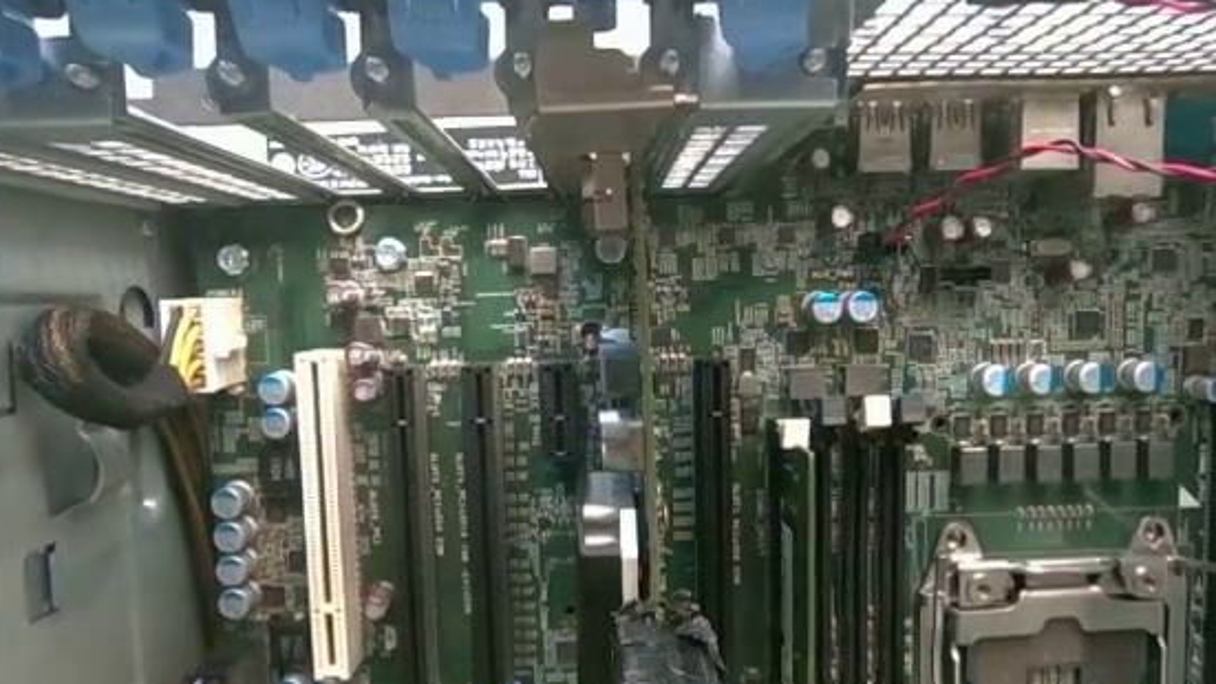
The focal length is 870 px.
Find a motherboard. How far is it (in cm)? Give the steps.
Pixel: (908, 446)
Edge pixels: (215, 430), (1207, 474)
Span in pixels = sqrt((1207 - 215)^2 + (474 - 430)^2) = 993 px
True span ≈ 27.3 cm
Distance = focal length * true span / span in pixels = 870 * 27.3 / 993 = 23.9 cm
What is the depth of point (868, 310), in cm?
22.6
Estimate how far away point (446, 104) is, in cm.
12.5
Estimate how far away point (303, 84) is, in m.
0.12
